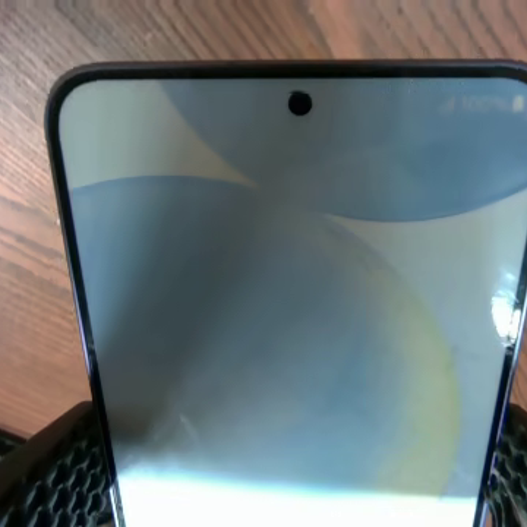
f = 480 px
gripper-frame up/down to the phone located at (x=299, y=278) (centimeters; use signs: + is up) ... 3.6
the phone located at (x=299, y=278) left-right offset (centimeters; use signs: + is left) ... -0.3
